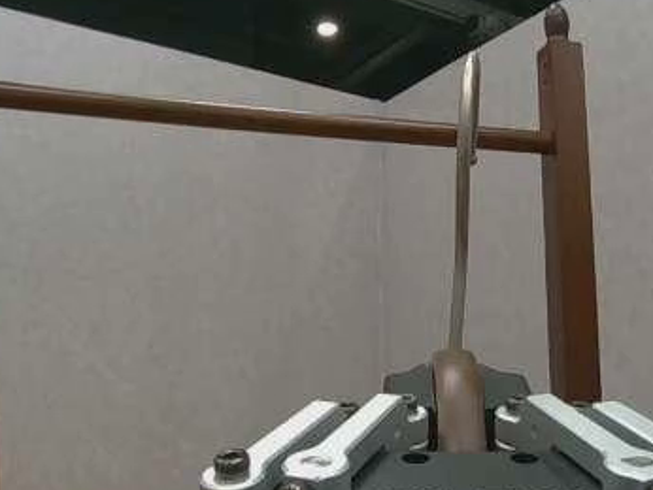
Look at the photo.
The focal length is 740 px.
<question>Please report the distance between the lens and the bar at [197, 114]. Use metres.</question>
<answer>0.67</answer>
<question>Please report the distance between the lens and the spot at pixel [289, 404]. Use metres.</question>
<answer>2.42</answer>
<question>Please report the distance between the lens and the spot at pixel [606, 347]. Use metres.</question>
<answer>1.67</answer>
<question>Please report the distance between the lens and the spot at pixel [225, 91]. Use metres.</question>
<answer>2.39</answer>
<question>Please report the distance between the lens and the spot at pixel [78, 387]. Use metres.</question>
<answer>2.19</answer>
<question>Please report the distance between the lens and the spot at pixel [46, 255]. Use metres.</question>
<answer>2.21</answer>
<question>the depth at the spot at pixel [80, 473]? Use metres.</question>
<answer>2.16</answer>
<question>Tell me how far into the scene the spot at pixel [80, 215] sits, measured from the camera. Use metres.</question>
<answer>2.26</answer>
